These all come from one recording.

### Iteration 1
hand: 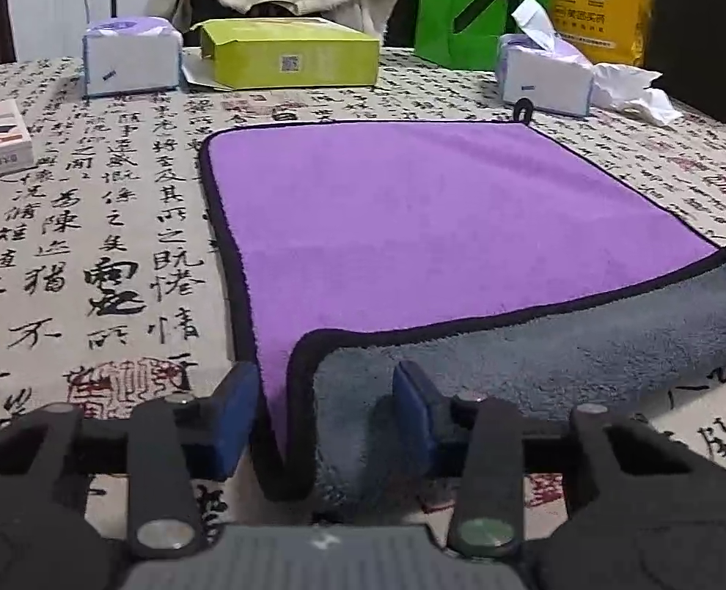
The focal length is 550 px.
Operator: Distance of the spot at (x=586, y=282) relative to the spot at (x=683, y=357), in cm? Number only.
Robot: 7.2
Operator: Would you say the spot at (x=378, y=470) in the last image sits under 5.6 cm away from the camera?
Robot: No

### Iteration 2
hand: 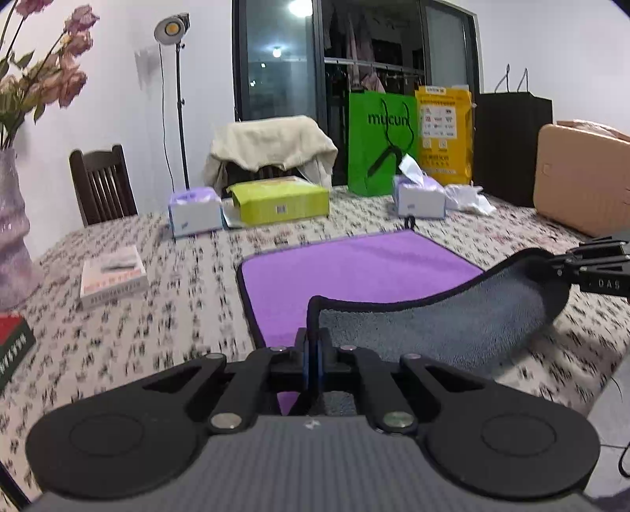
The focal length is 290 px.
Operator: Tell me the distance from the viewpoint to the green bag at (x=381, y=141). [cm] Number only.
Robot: 68.3
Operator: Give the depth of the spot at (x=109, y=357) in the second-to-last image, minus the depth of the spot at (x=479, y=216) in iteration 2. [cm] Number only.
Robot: -38.6
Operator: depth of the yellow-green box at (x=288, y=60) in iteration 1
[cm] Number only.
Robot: 50.6
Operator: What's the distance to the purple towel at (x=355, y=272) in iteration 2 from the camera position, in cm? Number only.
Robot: 34.9
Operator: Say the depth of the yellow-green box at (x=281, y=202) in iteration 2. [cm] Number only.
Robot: 53.5
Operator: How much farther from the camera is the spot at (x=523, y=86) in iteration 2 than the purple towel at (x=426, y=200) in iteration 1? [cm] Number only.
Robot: 195.2
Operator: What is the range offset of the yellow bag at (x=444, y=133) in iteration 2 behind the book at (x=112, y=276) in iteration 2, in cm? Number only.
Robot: 38.8
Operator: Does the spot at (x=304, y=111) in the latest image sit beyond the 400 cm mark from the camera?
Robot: No
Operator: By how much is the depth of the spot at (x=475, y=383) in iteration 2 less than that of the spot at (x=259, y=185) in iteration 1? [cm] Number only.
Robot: 24.0
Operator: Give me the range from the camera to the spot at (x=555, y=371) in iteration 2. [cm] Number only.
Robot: 17.4
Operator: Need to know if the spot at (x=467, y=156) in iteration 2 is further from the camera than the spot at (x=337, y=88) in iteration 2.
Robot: No
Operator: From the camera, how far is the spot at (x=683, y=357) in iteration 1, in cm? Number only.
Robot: 19.0
